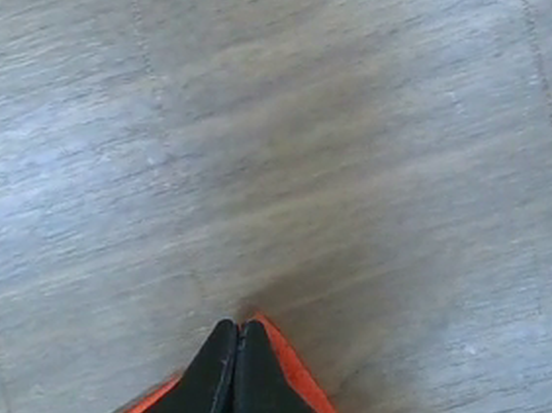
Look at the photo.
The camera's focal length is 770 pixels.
**Give me the depth of the point at (134, 282). Answer in millimeters.**
About 152 mm

**The point at (278, 210) and the point at (122, 57): distance? Answer in millimeters.**
About 41 mm

**How far does the point at (278, 210) lie from the point of view of this shot? Answer in millimeters.**
About 148 mm

**Say the depth of the point at (122, 57). Answer in millimeters.**
About 144 mm

**So how far away from us is the point at (134, 202) in this picture? Answer in millimeters.**
About 149 mm

**How long would a straight line from the point at (26, 81) to the point at (108, 235) be? Answer in millimeters.**
About 33 mm

**What distance is the point at (108, 235) from the camera at? Answer in millimeters.**
About 150 mm

**Camera-to-point at (396, 357) range? Answer in millimeters.**
About 152 mm

